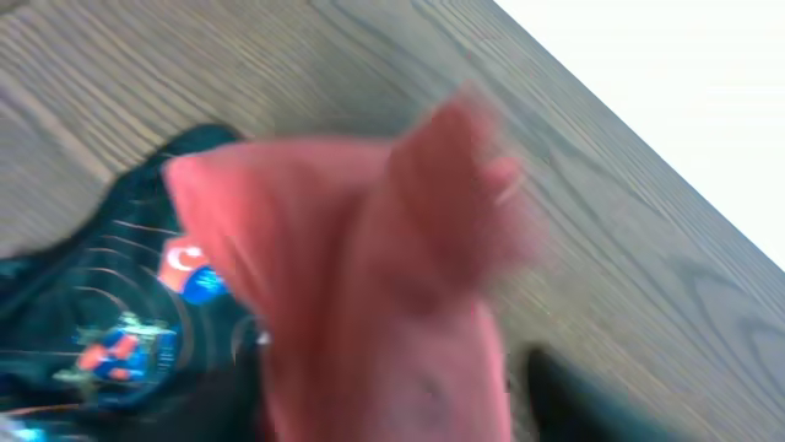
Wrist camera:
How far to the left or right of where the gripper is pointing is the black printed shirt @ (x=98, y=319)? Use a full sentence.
Centering the tool tip on the black printed shirt @ (x=98, y=319) calls for a sideways translation of 6 in left.
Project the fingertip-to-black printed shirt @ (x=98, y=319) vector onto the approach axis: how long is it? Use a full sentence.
In the gripper's forward direction, the gap from the tips to the black printed shirt @ (x=98, y=319) measures 3 in.
